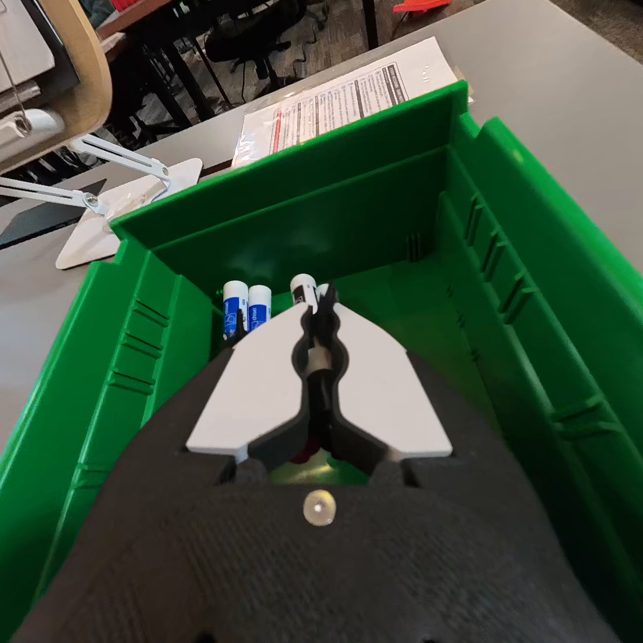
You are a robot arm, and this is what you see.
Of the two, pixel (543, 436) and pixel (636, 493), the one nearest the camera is pixel (636, 493).
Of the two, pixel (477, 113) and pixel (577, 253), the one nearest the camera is pixel (577, 253).
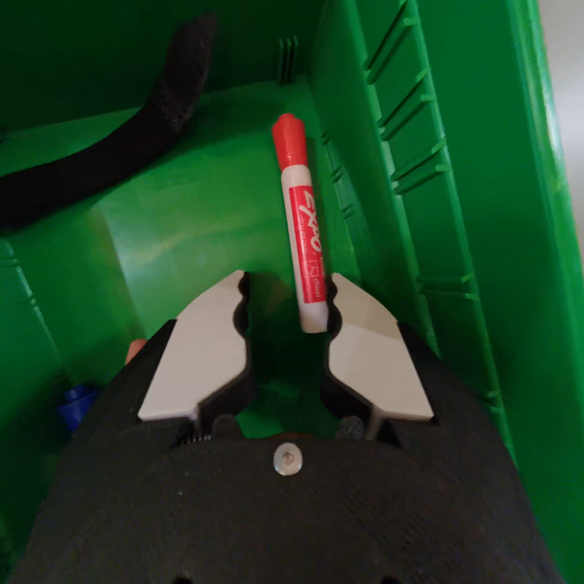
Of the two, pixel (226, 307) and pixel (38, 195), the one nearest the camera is pixel (226, 307).
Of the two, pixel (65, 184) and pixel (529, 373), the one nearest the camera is pixel (529, 373).
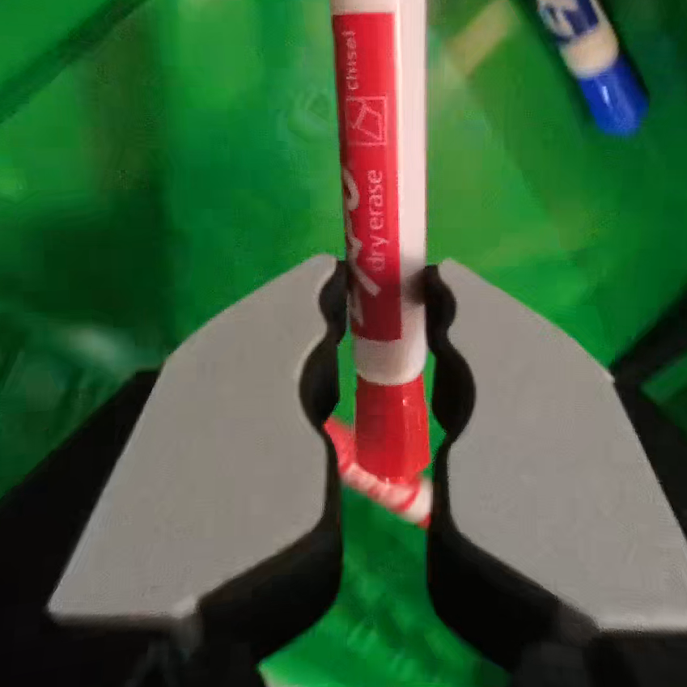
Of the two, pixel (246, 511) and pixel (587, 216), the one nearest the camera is pixel (246, 511).
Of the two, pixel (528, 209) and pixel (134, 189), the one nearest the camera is pixel (134, 189).
